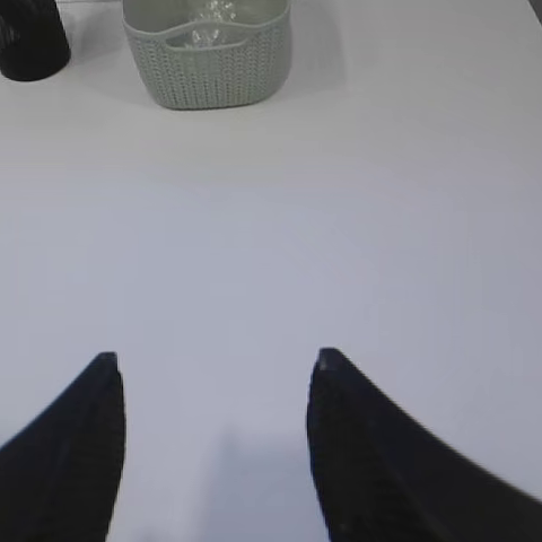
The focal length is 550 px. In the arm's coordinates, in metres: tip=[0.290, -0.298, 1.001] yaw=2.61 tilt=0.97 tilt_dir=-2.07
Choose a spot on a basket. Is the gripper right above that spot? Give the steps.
Basket: at (207, 58)
Where the gripper would land: (226, 505)
Offset right in the picture ≈ -0.006 m
Offset up in the picture ≈ 0.351 m
Picture right, in the arm's axes = (cos(yaw), sin(yaw)) = (cos(2.61), sin(2.61)) = (-0.862, 0.507)
Picture up, in the arm's axes = (-sin(yaw), cos(yaw)) = (-0.507, -0.862)
Move = offset right × picture right + offset up × picture up = -0.006 × (-0.862, 0.507) + 0.351 × (-0.507, -0.862) = (-0.173, -0.306) m
Target = tip + move = (0.290, -0.298) + (-0.173, -0.306) = (0.117, -0.604) m
Distance to move = √((-0.173)² + (-0.306)²) = 0.352 m
Lined up (within 0.02 m)? 0.352 ≥ 0.02, so no
